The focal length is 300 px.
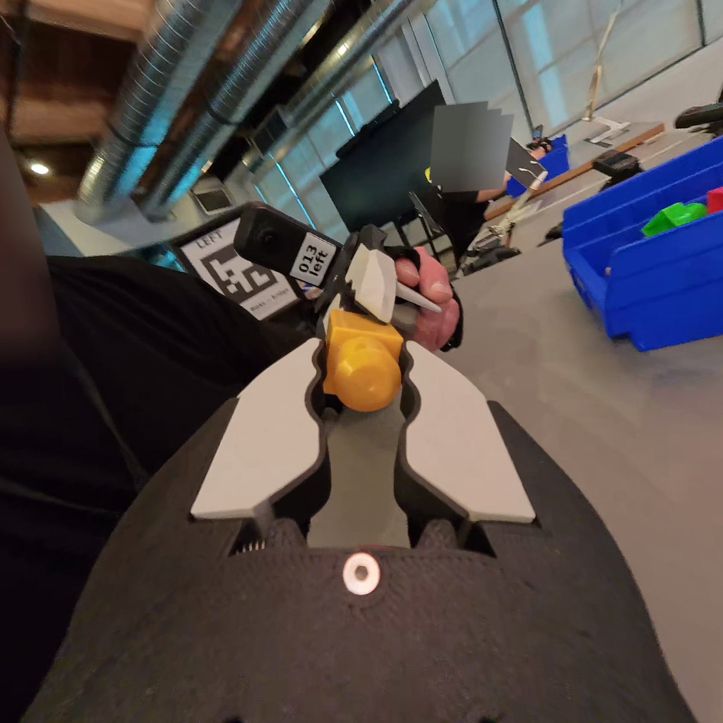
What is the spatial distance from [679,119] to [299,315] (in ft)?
3.439

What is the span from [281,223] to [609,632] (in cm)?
26.4

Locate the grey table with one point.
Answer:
(547, 391)

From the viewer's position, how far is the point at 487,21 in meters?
3.527

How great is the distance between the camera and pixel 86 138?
3107mm

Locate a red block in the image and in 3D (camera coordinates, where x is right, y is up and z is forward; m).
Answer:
(716,199), at (0.341, 0.155, 0.292)

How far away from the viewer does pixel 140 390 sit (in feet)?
0.990

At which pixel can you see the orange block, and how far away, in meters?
(361, 363), 0.110 meters

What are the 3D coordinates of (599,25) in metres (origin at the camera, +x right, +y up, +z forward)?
(2.564, 3.614, 3.266)

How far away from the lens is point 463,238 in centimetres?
218.4

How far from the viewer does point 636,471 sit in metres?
0.188

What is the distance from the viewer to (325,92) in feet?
13.197

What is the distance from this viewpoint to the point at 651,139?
1299 millimetres

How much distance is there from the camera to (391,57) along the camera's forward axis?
386.4cm

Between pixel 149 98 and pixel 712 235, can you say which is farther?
pixel 149 98

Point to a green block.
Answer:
[676,217]

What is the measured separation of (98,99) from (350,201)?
265.7cm

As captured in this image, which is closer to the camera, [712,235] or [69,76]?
[712,235]

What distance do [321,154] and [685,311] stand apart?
5.747m

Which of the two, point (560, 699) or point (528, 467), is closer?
point (560, 699)

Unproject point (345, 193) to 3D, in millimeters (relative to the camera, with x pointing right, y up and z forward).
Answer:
(-202, 2171, 3925)
